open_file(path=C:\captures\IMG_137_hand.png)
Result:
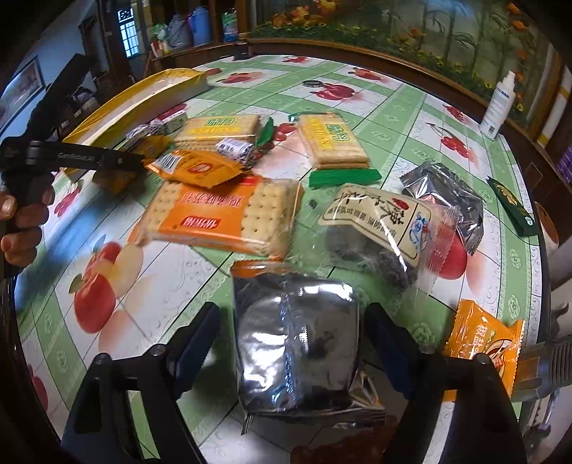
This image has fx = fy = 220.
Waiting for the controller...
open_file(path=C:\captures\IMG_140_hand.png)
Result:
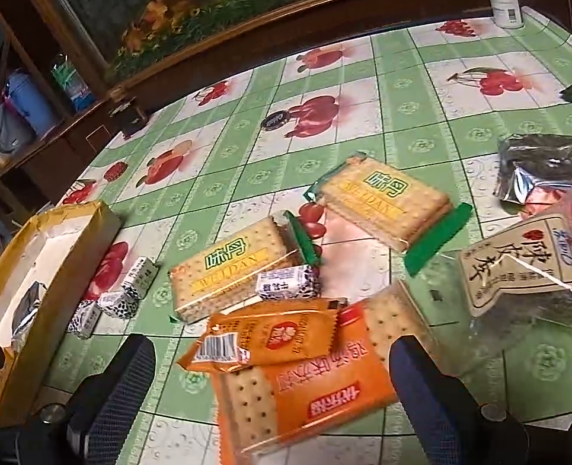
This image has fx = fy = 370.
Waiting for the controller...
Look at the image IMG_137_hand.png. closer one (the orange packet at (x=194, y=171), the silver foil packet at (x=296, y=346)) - The silver foil packet
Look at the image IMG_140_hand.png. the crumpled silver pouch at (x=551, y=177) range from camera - 18 centimetres
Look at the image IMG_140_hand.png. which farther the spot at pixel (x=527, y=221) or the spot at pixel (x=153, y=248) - The spot at pixel (x=153, y=248)
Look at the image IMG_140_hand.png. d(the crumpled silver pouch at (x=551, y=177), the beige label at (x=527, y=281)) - 10 centimetres
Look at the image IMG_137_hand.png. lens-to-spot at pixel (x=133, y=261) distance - 14 centimetres
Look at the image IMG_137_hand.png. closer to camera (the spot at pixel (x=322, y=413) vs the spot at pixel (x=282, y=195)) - The spot at pixel (x=322, y=413)
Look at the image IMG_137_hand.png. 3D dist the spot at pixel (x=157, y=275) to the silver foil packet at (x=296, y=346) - 11 centimetres
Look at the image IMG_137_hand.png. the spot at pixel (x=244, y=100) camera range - 27 centimetres
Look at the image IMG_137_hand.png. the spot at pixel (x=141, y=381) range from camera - 5 centimetres
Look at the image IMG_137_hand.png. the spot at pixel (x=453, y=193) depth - 14 centimetres
